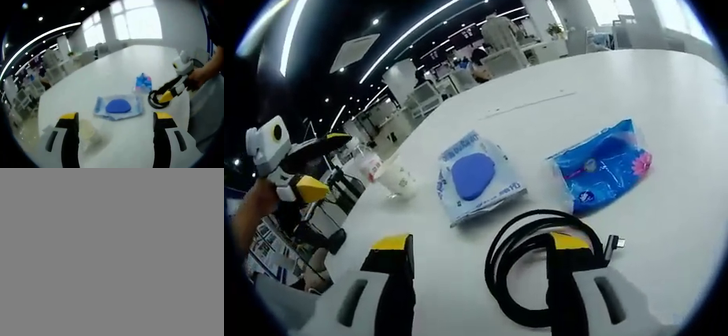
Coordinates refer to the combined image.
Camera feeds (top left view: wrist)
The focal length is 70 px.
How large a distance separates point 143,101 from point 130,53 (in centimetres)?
91.3

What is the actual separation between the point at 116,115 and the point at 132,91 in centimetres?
16.5

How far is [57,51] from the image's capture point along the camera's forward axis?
3705 millimetres

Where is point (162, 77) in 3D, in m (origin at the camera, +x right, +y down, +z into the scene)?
(0.327, -0.032, 0.430)

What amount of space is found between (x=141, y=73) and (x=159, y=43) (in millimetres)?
2002

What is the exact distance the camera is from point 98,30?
113.83 inches

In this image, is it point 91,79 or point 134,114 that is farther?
point 91,79

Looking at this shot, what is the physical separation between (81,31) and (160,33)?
439.1cm

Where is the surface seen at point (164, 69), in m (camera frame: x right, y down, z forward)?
(0.407, -0.101, 0.505)

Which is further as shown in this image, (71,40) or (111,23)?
(71,40)

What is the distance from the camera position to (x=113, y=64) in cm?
80.5

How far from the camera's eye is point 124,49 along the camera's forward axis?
1533 millimetres

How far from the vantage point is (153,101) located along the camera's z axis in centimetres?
29.3

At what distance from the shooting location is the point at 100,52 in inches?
88.10

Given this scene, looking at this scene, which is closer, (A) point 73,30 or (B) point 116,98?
(B) point 116,98

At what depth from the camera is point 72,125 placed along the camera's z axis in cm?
6.5

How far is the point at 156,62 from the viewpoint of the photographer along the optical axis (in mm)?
637
